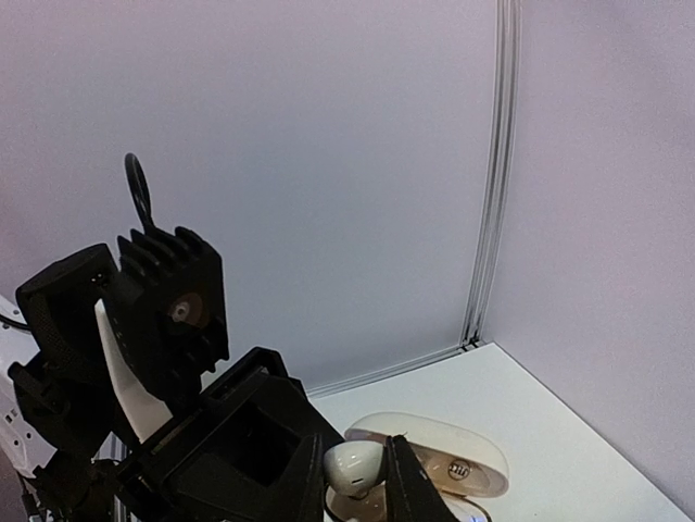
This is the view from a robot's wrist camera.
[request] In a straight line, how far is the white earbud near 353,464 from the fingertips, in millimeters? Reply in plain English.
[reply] The straight-line distance between the gripper tips and the white earbud near 353,464 is 6 mm.
